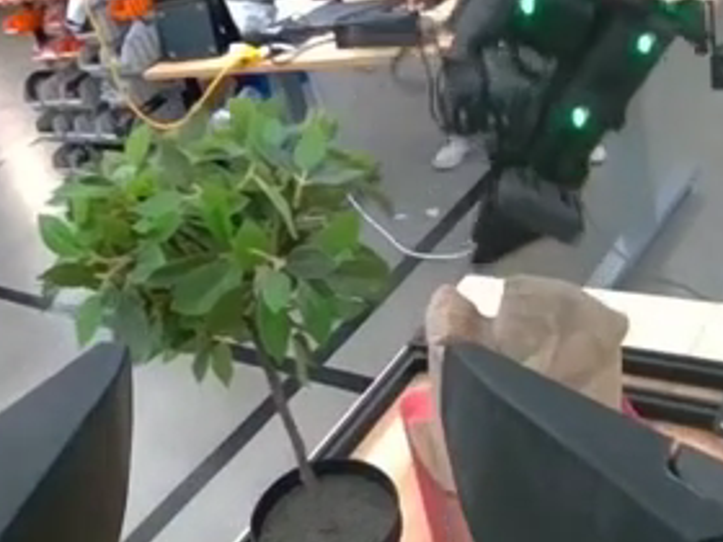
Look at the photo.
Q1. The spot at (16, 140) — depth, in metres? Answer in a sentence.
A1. Along the camera's viewing axis, the spot at (16, 140) is 5.05 m out.

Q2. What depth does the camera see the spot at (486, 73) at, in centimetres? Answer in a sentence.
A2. The estimated depth of the spot at (486, 73) from the camera is 56 cm.

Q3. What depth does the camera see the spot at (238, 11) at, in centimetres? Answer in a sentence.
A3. From the viewpoint of this photo, the spot at (238, 11) is 310 cm away.

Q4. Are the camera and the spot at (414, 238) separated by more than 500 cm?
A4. No

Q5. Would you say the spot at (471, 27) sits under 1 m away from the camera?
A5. Yes

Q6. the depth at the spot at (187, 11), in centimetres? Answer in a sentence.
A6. The spot at (187, 11) is at a depth of 294 cm.

